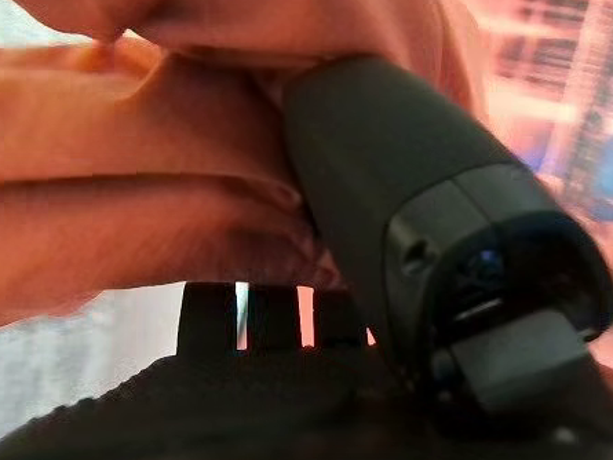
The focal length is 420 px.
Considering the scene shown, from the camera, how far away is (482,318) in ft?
0.183

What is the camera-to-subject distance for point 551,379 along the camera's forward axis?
0.051 metres

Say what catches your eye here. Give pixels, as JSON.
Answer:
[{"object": "orange cloth", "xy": [79, 187]}]

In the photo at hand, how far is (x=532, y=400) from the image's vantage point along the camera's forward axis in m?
0.051

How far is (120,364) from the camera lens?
4.731ft
